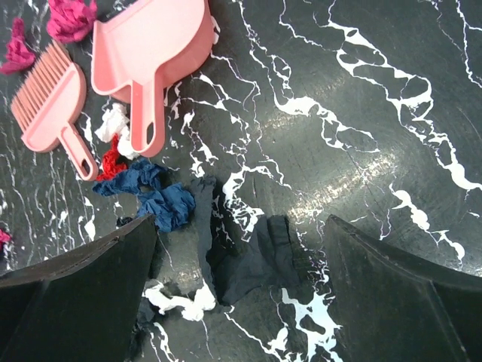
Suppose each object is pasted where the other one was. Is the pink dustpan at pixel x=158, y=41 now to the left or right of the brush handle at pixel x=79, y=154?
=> left
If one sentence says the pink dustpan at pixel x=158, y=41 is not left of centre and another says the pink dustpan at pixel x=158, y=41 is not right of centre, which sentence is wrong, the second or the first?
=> the first
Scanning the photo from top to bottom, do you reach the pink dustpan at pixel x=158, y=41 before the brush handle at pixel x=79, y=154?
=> yes
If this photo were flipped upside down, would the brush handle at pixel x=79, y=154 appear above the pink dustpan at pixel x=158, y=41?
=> yes
